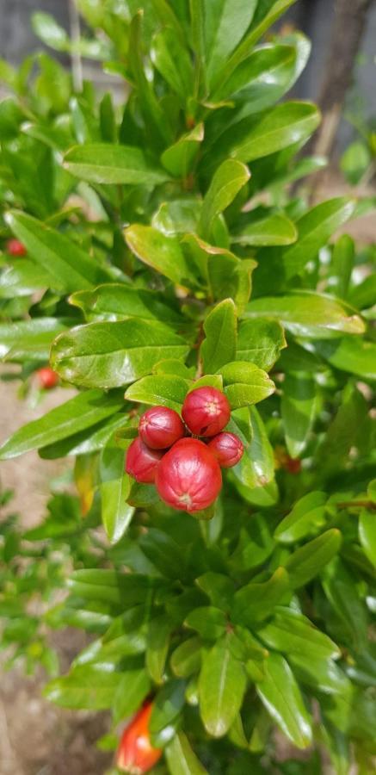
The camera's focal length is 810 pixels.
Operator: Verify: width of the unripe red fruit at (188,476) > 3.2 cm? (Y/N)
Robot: N
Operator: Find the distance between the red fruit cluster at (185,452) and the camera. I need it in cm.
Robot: 15.7 cm
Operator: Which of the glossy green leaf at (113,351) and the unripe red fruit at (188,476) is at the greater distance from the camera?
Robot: The glossy green leaf
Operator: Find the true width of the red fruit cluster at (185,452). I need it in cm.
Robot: 2.4 cm
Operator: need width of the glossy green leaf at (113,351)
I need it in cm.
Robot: 1.4 cm
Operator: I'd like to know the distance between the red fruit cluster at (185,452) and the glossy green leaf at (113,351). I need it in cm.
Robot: 3.5 cm
